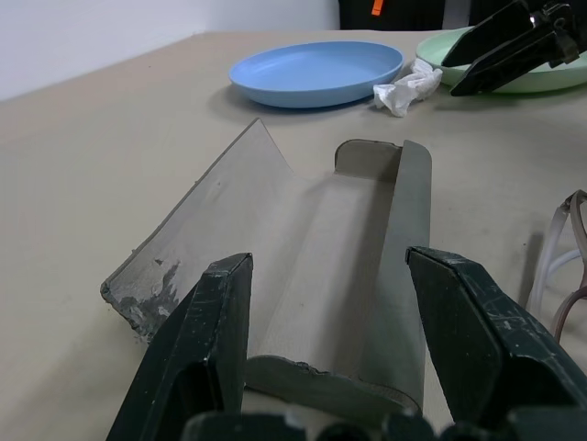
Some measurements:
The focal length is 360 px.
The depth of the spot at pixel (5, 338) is 17 cm.
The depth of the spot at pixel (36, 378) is 15 cm.
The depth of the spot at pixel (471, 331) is 7 cm.
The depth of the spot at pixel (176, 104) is 41 cm.
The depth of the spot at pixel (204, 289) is 7 cm.
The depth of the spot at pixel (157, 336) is 7 cm.
